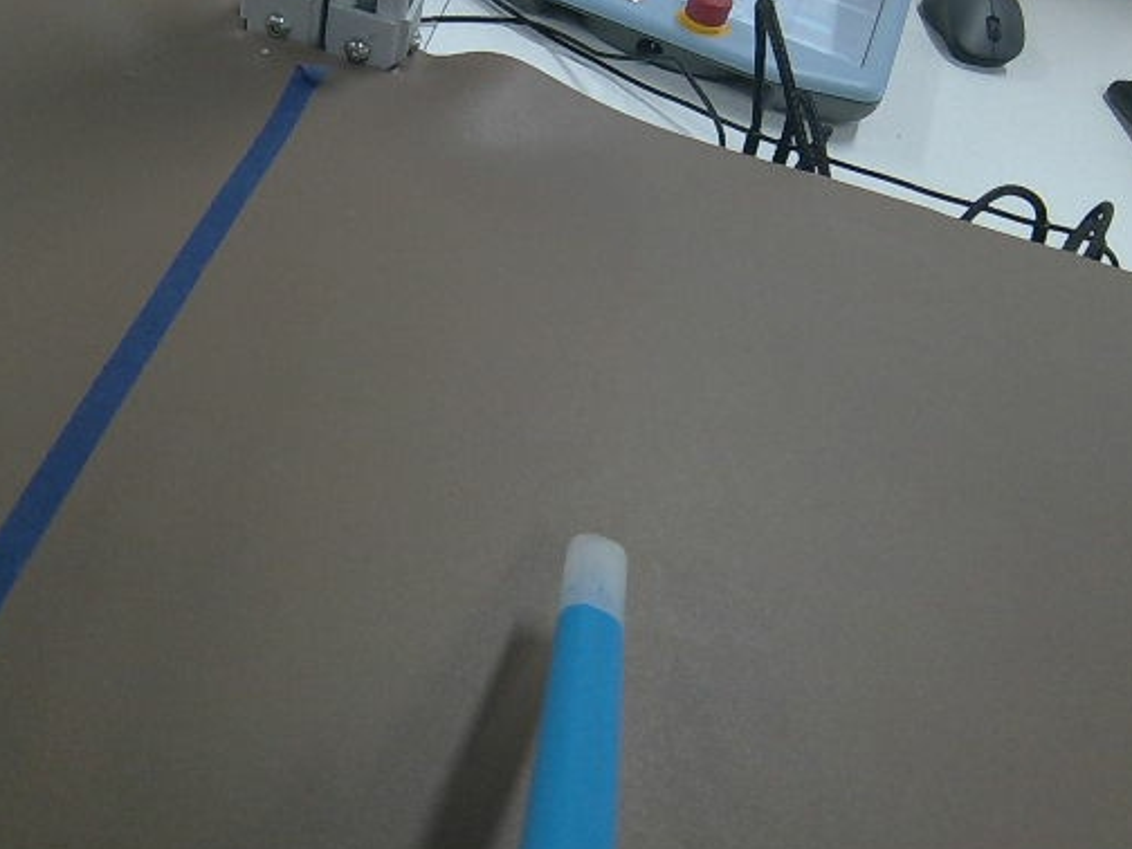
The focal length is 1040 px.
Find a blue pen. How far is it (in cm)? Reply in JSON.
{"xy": [567, 847], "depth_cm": 17.2}
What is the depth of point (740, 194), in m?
0.426
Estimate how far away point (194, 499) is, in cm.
27.6
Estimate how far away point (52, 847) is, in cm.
21.3
